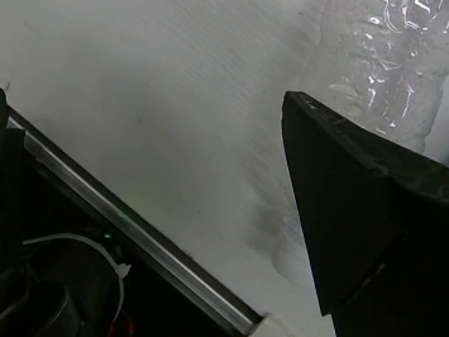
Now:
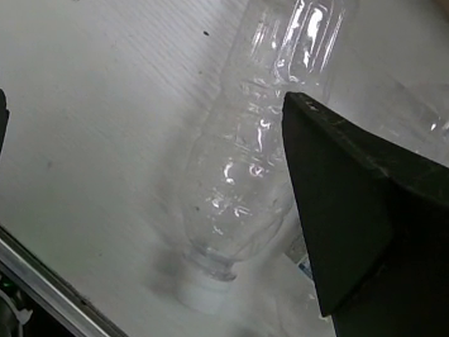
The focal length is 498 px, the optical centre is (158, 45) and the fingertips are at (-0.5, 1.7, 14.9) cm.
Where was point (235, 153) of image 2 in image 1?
[346, 105]
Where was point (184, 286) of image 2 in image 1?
[282, 257]
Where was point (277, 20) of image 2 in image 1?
out of view
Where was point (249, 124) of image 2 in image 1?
[360, 73]
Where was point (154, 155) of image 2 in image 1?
[250, 108]
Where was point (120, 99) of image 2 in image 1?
[208, 48]
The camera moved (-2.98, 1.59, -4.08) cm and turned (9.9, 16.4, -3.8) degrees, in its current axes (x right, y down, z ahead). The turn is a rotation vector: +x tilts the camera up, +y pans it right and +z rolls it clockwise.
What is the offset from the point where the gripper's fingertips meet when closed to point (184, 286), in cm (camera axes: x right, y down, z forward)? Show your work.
Match in image 1: (282, 257)
Lens distortion: small
Corrected for the turn = (282, 257) rotated by (-9.9, -16.4, 3.8) degrees = (123, 364)
Shift in y = 364 - 286 = 78 px
Pixels from centre = 364 - 45 = 319 px
Depth = (focal length * move down - pixels from centre * move ahead) / shift = (498 * 1.59 - 319 * (-4.08)) / 78 = (791.82 - (-1301.52)) / 78 = 2093.34 / 78 = 26.8 cm
Right of the camera = (x - centre x) * depth / focal length = (184 - 158) * 26.8 / 498 = 1.4 cm
Down from the camera = (y - centre y) * depth / focal length = (286 - 45) * 26.8 / 498 = 13.0 cm
Offset = (right, down, depth) - fingertips = (1.4, 13.0, 26.8) - (-0.5, 1.7, 14.9) = (1.9, 11.3, 11.9) cm
Between the fingers? no
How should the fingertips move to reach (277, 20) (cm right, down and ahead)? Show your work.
Match in image 1: out of view, so can't triangulate
Estimated depth ≈ 28.1 cm
Right of the camera = (x - centre x) * depth / focal length = (277 - 158) * 28.1 / 498 = 6.7 cm
Down from the camera = (y - centre y) * depth / focal length = (20 - 45) * 28.1 / 498 = -1.4 cm
Offset = (right, down, depth) - fingertips = (6.7, -1.4, 28.1) - (-0.5, 1.7, 14.9) = (7.2, -3.1, 13.2) cm
Between the fingers? no
